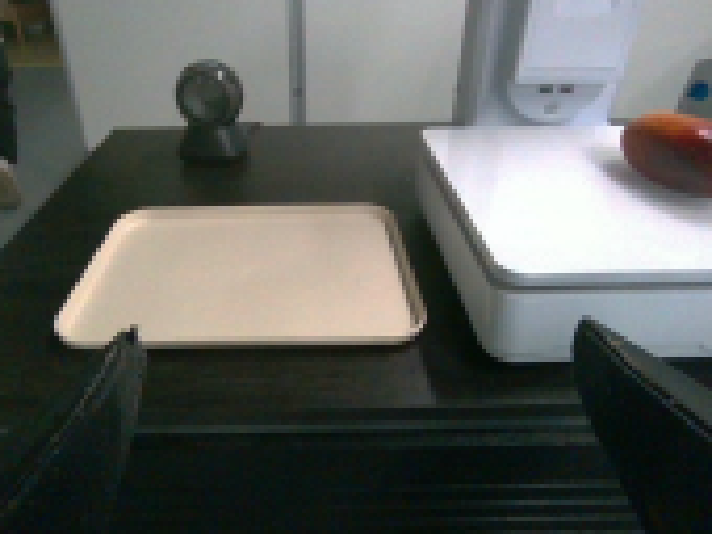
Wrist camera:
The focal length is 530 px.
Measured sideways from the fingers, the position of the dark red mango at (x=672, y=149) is 283 mm right.
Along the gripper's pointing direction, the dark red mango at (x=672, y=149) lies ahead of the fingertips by 313 mm.
